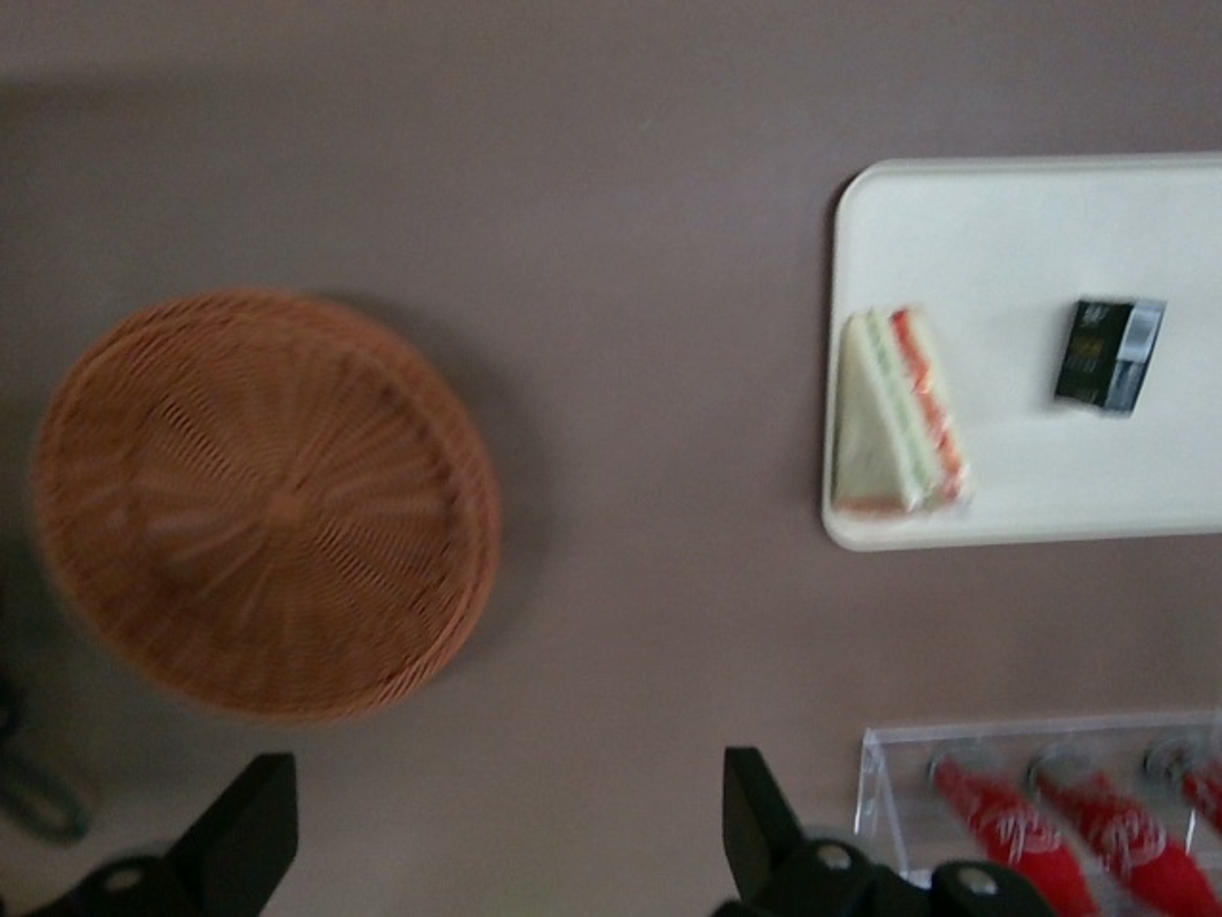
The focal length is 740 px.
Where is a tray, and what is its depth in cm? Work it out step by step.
Pixel: (1148, 230)
Edge pixels: (1021, 159), (1021, 541)
Apparent size = 541 − 159 = 382 px
Real size ≈ 27.5 cm
Depth = focal length × real size ÷ apparent size = 740 × 27.5 ÷ 382 = 53.3 cm
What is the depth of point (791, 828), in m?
0.12
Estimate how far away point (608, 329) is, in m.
0.51
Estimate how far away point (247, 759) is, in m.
0.58
